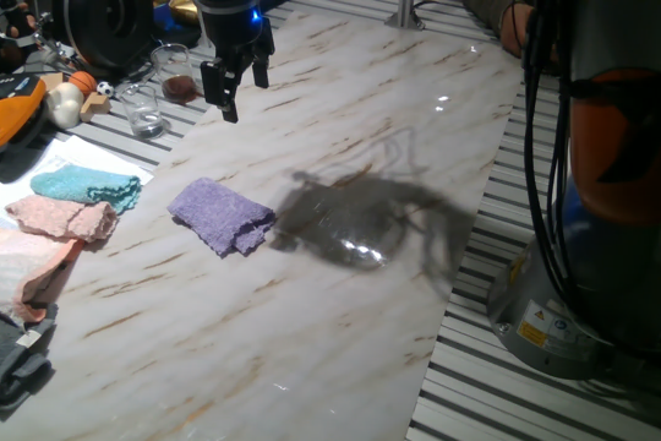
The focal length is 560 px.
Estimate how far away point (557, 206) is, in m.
0.695
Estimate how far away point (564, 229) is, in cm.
68.0
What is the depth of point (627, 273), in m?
0.650
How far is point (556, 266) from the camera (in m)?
0.680
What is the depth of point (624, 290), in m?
0.656
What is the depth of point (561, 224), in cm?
68.4
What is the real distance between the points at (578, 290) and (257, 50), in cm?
52.2
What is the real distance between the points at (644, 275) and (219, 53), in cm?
58.8
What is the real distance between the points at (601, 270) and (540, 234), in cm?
8.2
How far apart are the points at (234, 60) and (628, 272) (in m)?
0.554
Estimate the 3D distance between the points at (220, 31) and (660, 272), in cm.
60.8
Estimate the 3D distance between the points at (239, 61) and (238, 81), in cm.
2.6
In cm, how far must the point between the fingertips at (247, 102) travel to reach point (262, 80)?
4.3
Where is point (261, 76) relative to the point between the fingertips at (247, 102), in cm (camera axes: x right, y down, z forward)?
1.9, -4.0, 0.8
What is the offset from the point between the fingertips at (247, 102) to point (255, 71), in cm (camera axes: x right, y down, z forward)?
1.0, -4.7, 0.7
